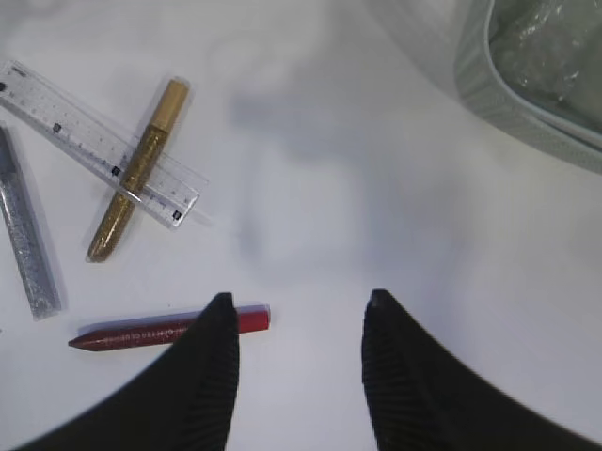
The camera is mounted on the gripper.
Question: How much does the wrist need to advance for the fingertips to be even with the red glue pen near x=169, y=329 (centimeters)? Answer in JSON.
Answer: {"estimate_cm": 14.6}

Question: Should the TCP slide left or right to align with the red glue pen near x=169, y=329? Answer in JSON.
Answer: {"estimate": "left"}

